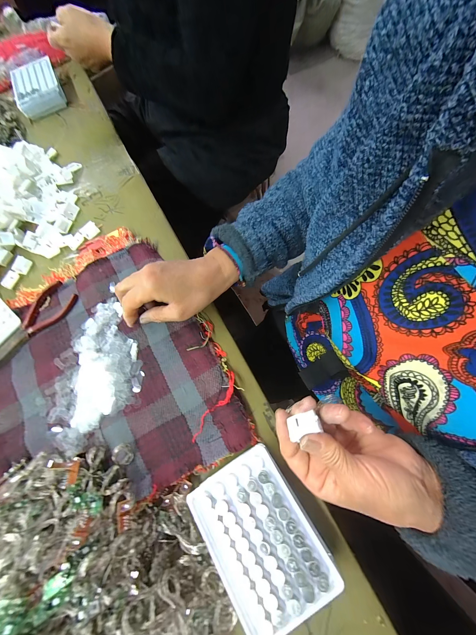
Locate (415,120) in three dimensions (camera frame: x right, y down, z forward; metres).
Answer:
(0.108, -0.120, 0.139)

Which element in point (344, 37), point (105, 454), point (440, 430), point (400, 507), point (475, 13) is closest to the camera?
point (475, 13)

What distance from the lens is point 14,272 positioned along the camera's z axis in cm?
36.9

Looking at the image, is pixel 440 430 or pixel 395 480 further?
pixel 440 430

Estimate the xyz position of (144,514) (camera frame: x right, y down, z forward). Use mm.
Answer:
(-99, 208, 230)

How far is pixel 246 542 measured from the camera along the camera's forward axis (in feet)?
0.675

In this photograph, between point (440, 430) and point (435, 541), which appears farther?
point (440, 430)

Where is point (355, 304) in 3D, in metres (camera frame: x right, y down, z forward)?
(0.120, -0.013, 0.229)

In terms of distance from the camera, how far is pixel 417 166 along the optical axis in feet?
0.437

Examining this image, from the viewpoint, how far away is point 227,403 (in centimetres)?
25.4

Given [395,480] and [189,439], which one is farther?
[189,439]

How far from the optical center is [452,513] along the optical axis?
6.25 inches

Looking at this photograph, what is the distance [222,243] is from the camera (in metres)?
0.279

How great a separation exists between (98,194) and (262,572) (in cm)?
57.7

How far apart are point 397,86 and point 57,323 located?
42.6 cm

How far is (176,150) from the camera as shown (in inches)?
22.98

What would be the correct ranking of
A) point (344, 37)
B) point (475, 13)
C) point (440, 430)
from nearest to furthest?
point (475, 13), point (440, 430), point (344, 37)

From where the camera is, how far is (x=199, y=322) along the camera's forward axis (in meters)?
0.306

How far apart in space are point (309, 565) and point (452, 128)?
1.085 feet

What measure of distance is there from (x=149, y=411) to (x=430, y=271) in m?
0.313

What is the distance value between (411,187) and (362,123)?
0.079 m

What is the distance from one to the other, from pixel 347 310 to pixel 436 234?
0.311 ft

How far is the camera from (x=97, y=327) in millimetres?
298
